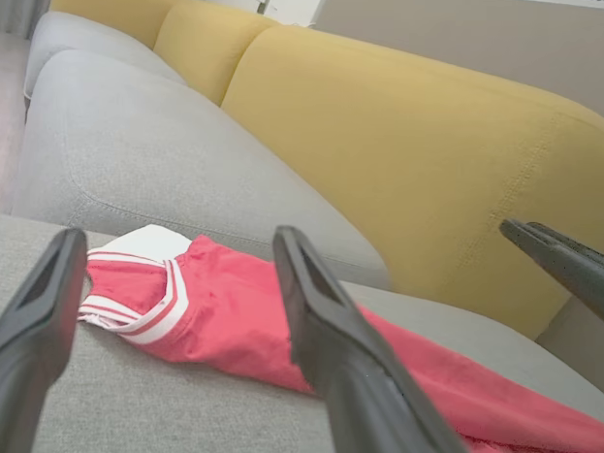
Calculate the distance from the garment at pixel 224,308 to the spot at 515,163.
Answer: They're about 611 mm apart.
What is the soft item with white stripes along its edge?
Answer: It appears to be a piece of clothing.
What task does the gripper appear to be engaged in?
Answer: Picking up a garment
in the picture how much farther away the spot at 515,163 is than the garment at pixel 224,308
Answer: It's 474 mm deeper.
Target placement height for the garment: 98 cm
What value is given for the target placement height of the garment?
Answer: The target placement height is 98 cm.
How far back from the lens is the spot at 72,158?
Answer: It's about 593 mm away.
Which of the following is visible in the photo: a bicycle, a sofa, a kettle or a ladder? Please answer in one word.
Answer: Sofa
